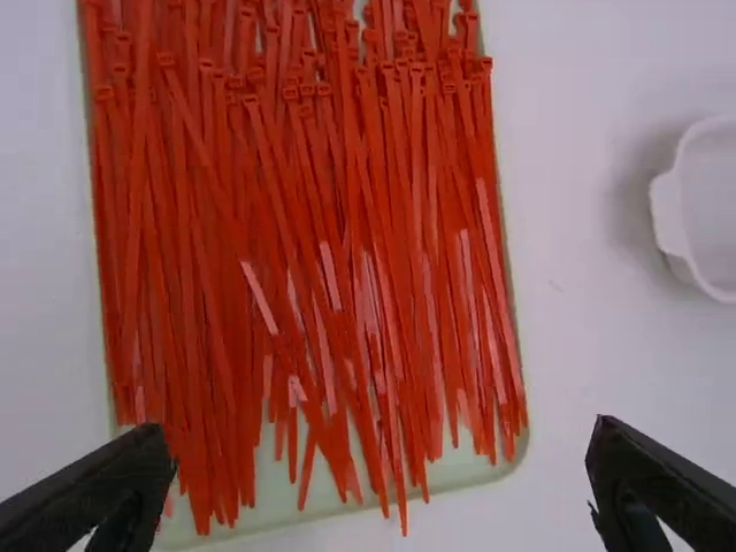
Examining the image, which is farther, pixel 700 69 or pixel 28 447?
pixel 700 69

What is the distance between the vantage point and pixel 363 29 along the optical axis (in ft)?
0.990

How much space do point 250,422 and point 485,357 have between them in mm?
162

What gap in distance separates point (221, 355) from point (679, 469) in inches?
9.64

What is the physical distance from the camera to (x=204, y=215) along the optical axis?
274 millimetres

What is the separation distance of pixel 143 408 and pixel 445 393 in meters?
0.190

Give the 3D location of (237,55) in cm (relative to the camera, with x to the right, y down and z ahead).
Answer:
(-9.0, -14.3, 28.4)

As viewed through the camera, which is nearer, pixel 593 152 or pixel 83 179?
pixel 83 179

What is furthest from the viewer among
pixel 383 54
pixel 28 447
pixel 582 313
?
pixel 582 313

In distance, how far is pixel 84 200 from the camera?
263 mm

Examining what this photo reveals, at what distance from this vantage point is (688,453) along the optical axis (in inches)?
14.07

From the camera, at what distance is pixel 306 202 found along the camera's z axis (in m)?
0.291

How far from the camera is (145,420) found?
26.0 centimetres

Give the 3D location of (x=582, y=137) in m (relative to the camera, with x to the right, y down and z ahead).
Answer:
(0.162, -0.113, 0.353)

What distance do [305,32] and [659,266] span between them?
32.3 centimetres

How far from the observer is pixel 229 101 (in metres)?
0.276

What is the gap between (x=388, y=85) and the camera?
0.984 feet
